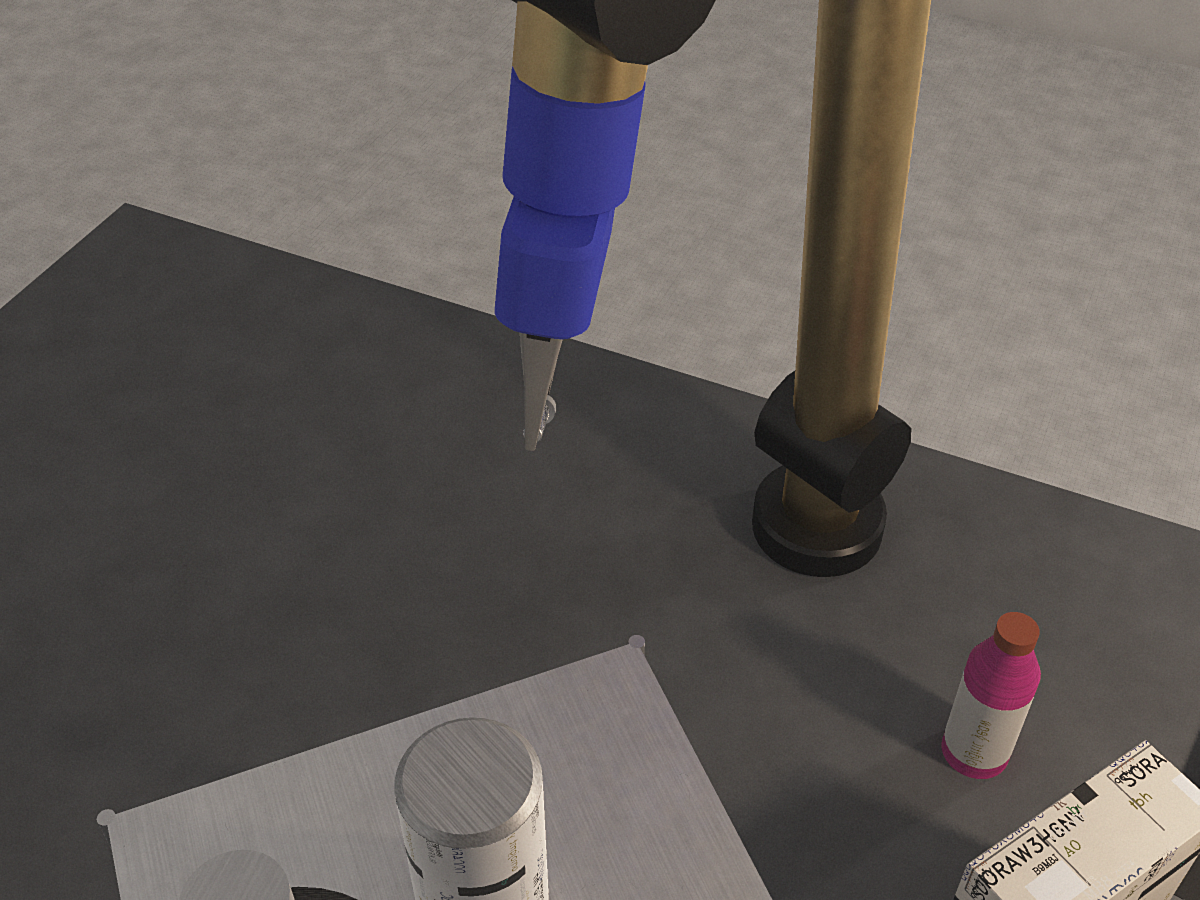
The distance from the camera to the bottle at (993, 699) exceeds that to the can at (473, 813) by 16.4 inches.
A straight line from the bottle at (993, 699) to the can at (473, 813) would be 21.3 inches long.
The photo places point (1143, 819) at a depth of 33.9 inches.
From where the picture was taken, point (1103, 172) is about 122.6 inches away.
